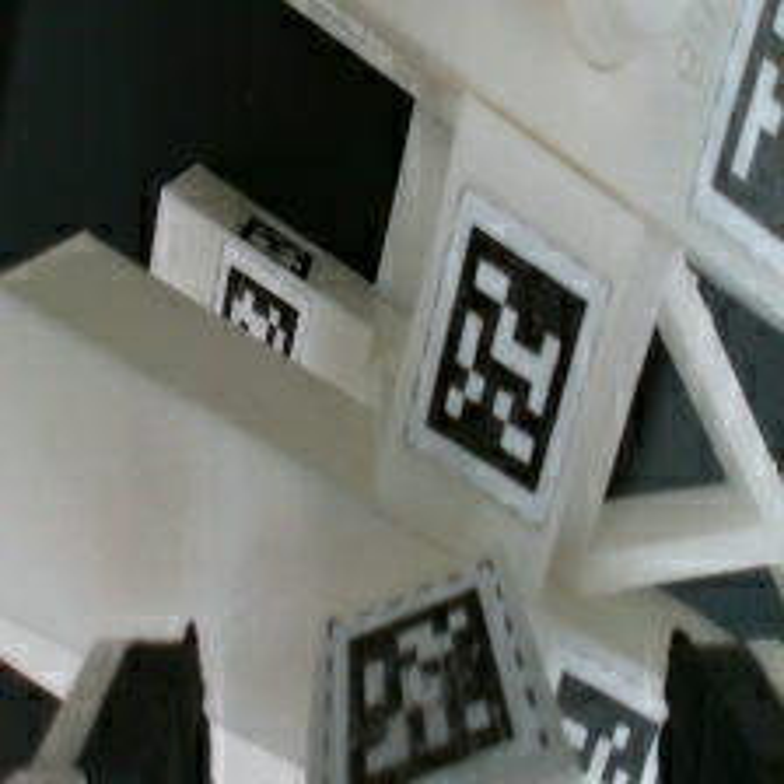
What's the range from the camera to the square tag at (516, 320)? 3.4 inches
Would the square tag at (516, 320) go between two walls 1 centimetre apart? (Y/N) N
